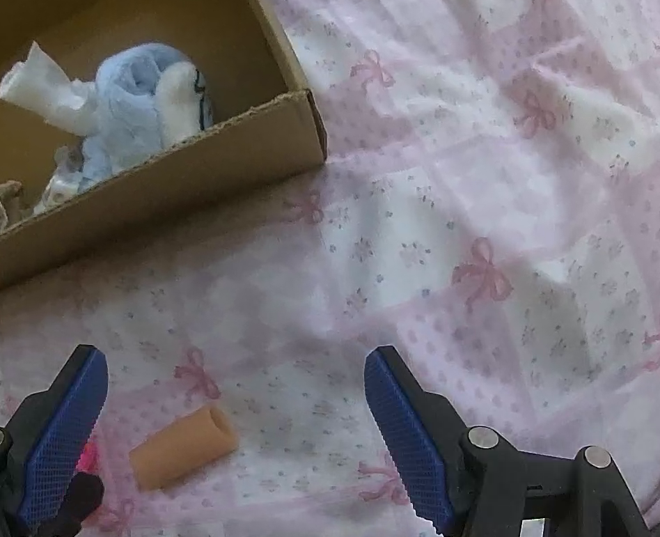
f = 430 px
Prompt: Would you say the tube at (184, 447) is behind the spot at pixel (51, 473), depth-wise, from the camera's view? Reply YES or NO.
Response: YES.

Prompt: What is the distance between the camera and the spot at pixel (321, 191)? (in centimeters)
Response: 20.1 centimeters.

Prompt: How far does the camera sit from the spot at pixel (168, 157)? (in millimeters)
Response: 124 millimeters.

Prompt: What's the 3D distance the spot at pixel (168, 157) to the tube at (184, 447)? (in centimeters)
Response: 12.2 centimeters.

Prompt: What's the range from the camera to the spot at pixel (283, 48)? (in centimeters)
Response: 12.0 centimeters.

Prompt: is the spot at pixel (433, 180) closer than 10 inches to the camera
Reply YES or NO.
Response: YES.

